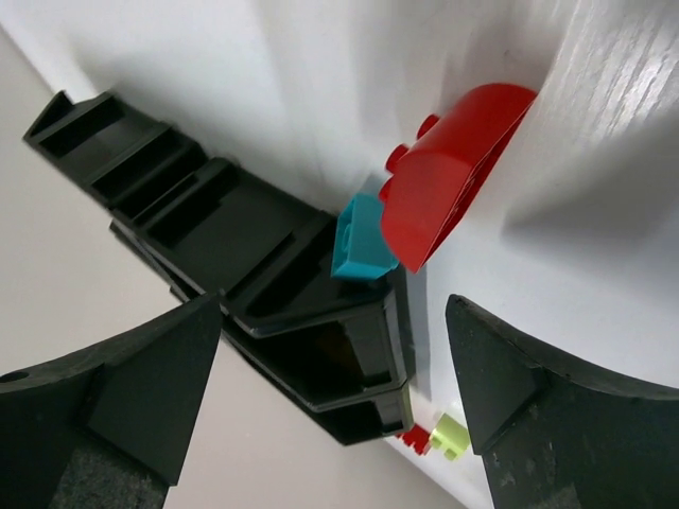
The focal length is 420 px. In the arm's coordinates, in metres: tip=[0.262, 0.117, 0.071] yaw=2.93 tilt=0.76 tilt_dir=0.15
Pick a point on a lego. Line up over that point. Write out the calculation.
Lego: at (439, 174)
Spot straight below the gripper: (428, 204)
Offset right in the picture: about 0.012 m
Offset up in the picture: about 0.059 m
Picture right, in the arm's axes = (cos(yaw), sin(yaw)) = (cos(2.93), sin(2.93)) = (-0.978, 0.210)
Picture up, in the arm's axes = (-sin(yaw), cos(yaw)) = (-0.210, -0.978)
Move = offset right * picture right + offset up * picture up = 0.012 * (-0.978, 0.210) + 0.059 * (-0.210, -0.978) = (-0.024, -0.055) m
New position = tip + move = (0.262, 0.117) + (-0.024, -0.055) = (0.238, 0.062) m
Distance to move = sqrt((-0.024)^2 + (-0.055)^2) = 0.060 m
Already lined up (within 0.02 m)? 0.060 >= 0.02, so no
